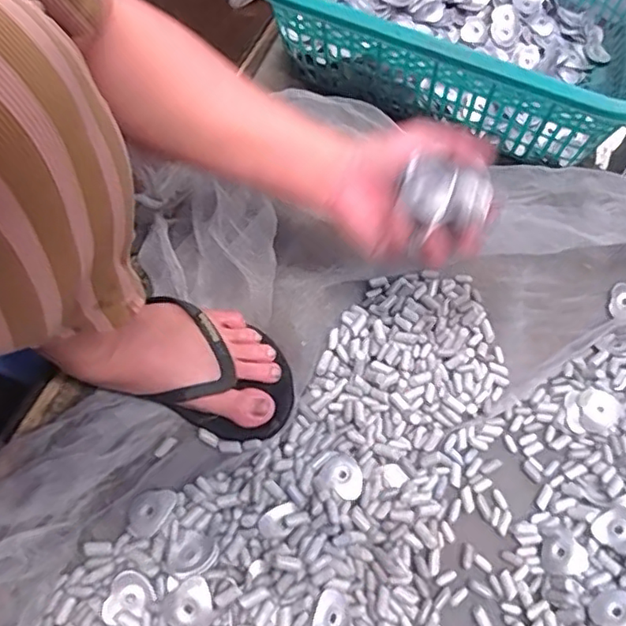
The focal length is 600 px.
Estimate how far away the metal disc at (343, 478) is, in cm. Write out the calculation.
Opposite edges: (323, 465), (362, 492)
Physical size ≈ 3.8 cm
Apparent size = sqrt((362 - 323)^2 + (492 - 465)^2) = 47 px
Depth = focal length * physical size / apparent size = 600 * 3.8 / 47 = 48.5 cm
